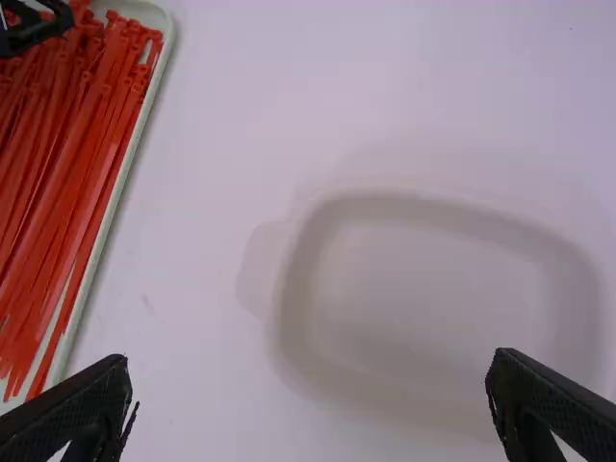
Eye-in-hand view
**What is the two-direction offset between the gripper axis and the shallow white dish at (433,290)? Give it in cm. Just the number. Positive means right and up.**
[8.3, -7.3]

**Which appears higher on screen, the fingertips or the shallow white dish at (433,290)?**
the shallow white dish at (433,290)

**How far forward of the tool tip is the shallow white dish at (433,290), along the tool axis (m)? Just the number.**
0.145

